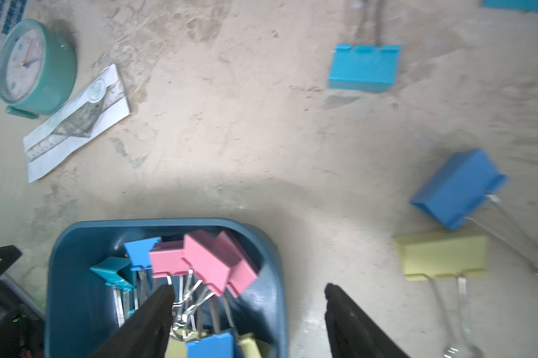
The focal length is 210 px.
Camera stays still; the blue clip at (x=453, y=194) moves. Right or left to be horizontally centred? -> left
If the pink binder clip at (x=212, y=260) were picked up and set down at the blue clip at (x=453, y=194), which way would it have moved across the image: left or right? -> right
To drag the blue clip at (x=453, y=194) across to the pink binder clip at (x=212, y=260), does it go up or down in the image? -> down
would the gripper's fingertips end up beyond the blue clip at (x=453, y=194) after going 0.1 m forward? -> yes
